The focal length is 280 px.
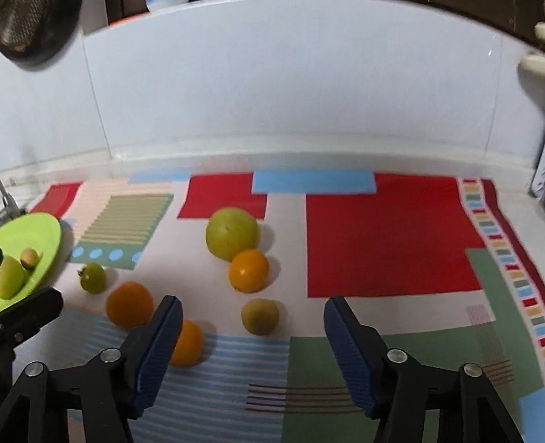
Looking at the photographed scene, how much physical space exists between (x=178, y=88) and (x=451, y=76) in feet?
1.21

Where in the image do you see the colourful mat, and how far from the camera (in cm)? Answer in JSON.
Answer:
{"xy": [386, 243], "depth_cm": 27.3}

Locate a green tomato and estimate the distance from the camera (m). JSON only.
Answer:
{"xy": [93, 276], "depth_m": 0.224}

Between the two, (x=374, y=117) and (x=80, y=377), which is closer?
(x=80, y=377)

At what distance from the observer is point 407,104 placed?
1.045 feet

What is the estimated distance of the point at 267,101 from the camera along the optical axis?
0.34m

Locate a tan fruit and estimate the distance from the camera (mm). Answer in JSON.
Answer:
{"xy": [259, 316], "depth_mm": 193}

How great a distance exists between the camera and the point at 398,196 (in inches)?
12.80

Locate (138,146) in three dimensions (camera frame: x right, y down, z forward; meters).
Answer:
(-0.203, -0.115, 0.383)

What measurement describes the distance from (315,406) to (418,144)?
34.5 cm

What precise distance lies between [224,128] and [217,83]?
0.06 meters

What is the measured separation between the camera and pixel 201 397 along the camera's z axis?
16.1cm

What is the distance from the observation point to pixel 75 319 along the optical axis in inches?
8.10

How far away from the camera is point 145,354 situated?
0.07 metres

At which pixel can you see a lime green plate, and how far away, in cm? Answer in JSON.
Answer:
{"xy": [35, 230], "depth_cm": 29.9}

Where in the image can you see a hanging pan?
(30, 2)

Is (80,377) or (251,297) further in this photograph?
(251,297)

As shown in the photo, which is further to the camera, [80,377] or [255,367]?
[255,367]

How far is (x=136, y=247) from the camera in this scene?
28.6 cm

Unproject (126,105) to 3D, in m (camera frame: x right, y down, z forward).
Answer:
(-0.208, -0.169, 0.342)

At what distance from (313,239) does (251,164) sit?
14.6 cm

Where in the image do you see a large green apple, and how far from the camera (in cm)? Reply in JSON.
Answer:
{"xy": [232, 233], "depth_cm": 24.0}

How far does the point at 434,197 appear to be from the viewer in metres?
0.32
